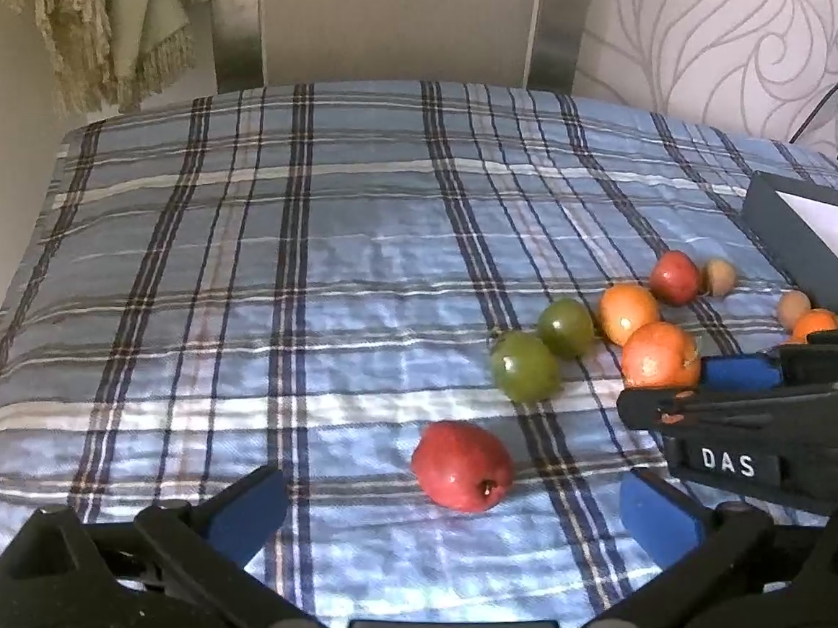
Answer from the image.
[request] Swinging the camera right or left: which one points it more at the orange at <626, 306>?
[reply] right
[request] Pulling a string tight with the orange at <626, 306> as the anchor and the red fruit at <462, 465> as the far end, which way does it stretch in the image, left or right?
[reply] left
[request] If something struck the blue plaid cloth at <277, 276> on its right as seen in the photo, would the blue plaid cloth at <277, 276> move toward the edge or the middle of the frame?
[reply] the edge
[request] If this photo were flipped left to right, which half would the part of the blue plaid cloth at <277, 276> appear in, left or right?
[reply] right
